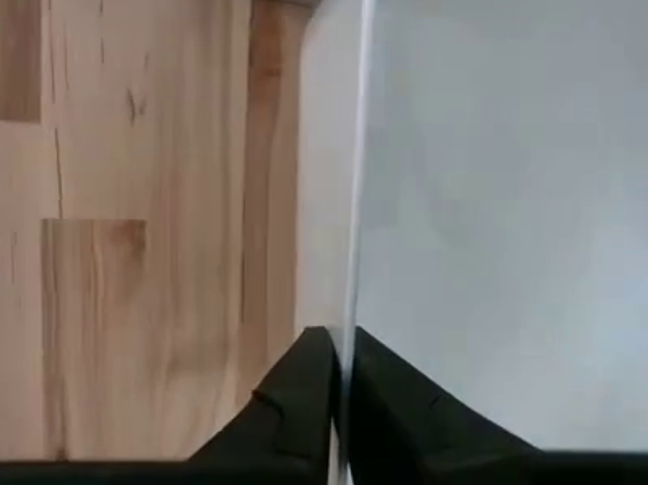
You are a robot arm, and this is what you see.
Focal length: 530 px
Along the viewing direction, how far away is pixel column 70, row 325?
Approximately 23.2 centimeters.
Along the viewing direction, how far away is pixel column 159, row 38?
Approximately 23.7 centimeters.
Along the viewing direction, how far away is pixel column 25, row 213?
Approximately 22.2 centimeters.
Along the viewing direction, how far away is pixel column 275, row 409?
Approximately 6.8 centimeters.
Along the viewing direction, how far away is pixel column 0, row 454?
Approximately 22.5 centimeters.
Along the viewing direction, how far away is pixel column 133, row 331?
Approximately 24.2 centimeters.
